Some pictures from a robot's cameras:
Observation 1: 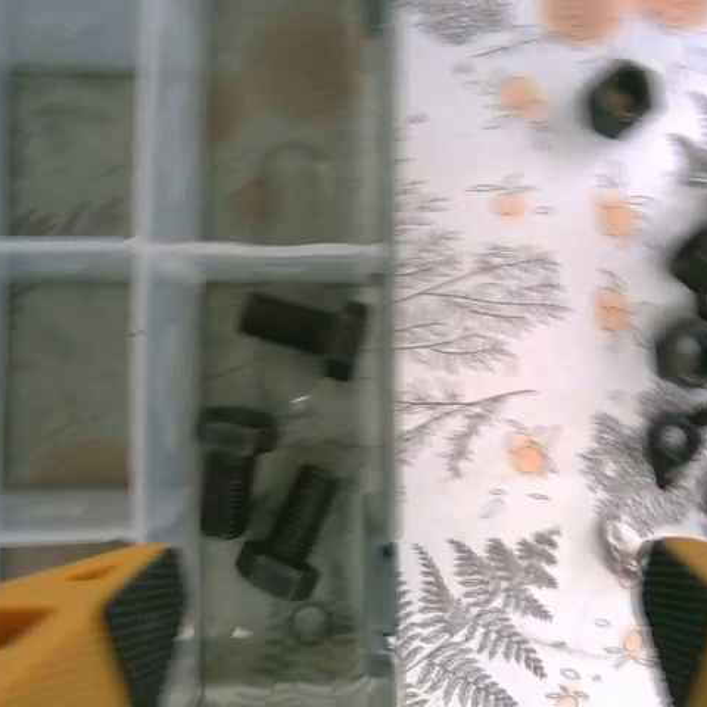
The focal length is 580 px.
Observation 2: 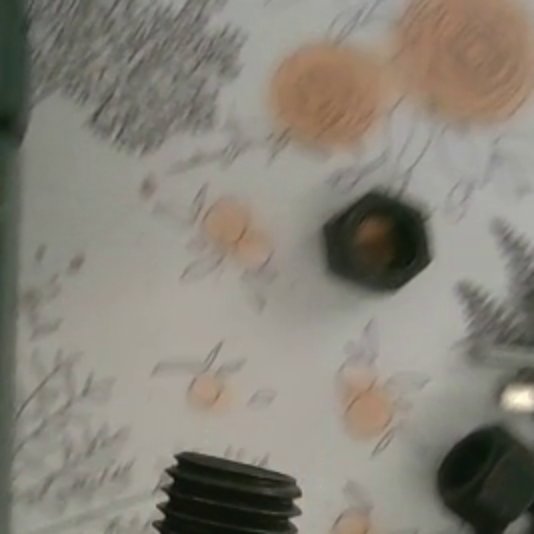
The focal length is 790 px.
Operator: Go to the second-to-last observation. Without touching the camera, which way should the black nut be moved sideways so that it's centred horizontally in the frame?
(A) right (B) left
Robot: (B) left
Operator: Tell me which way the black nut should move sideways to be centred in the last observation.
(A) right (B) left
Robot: (B) left
